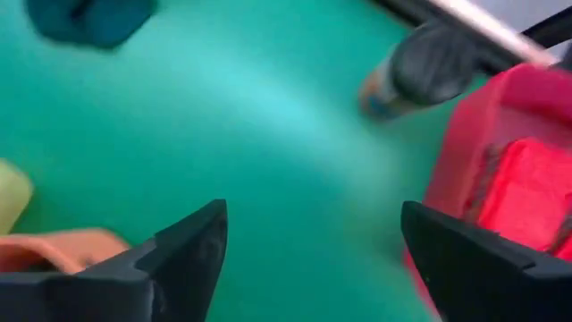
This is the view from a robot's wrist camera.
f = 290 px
<question>Suppose the dark-lidded brown jar near (416, 72) stays put and the pink pack near (527, 189) gets nudged away from it. Seen from the camera, does the pink pack near (527, 189) slide right or left?</question>
<answer>right</answer>
<question>If the gripper and the pink pack near (527, 189) were listed in the camera's left-to-right order, would the pink pack near (527, 189) come last?</question>
<answer>yes</answer>
<question>The dark-lidded brown jar near (416, 72) would end up on which side, left or right, if the picture were turned through 360°?</question>
<answer>right</answer>
<question>Reading the photo as a north-up map, which of the pink pack near (527, 189) or the dark-lidded brown jar near (416, 72) would you reach first when walking in from its northern edge?</question>
<answer>the dark-lidded brown jar</answer>
